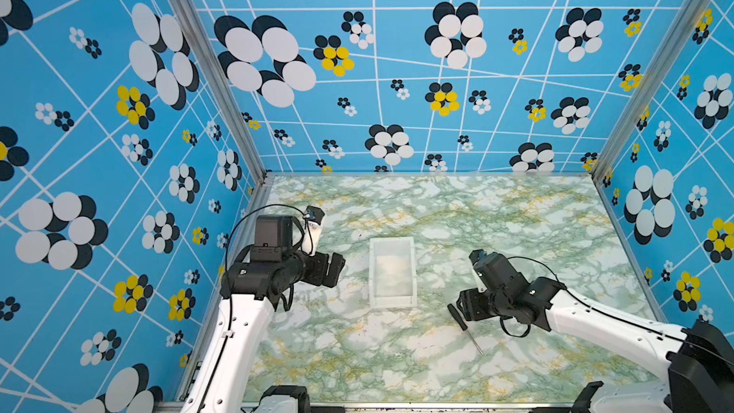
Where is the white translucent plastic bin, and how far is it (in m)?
(393, 274), 0.982 m
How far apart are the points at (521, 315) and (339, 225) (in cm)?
64.5
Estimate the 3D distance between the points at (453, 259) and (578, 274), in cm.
34.8
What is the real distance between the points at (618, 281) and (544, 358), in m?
0.326
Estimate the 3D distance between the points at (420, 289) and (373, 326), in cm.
15.8
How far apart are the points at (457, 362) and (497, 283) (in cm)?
28.8
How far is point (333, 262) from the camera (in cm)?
70.4
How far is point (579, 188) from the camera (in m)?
1.185
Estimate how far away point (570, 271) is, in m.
0.987
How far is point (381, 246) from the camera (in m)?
0.957
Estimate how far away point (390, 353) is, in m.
0.852
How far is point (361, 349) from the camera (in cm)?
85.8
